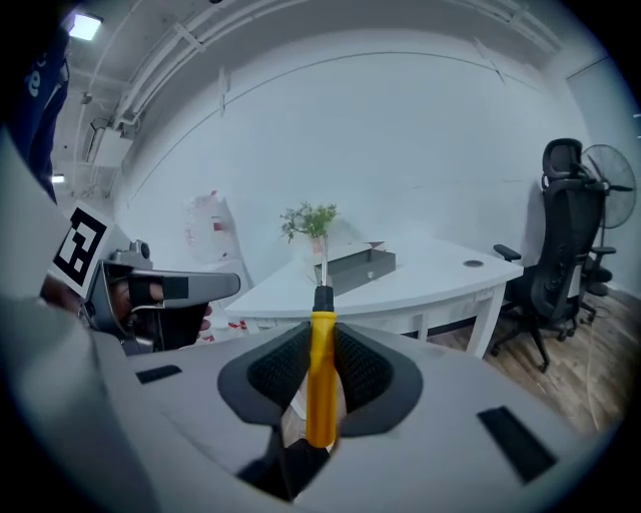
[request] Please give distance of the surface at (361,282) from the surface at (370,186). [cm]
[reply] 63.6
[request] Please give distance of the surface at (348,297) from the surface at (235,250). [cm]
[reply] 100.4
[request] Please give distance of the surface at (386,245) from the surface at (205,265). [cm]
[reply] 117.1
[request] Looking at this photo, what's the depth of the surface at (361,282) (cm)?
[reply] 42.0
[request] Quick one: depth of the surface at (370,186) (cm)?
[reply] 81.8
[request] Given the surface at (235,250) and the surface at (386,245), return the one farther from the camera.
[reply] surface at (235,250)
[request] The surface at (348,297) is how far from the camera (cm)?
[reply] 38.3
